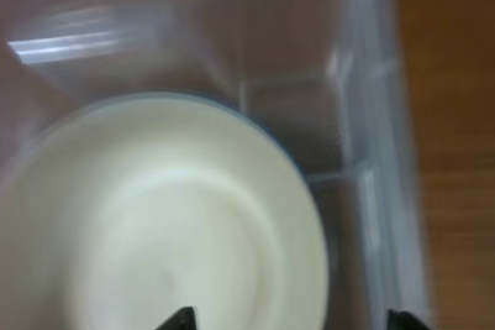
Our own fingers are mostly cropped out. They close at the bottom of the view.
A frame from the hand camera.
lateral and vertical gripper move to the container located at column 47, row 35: 20 centimetres to the left; 5 centimetres up
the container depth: 31 centimetres
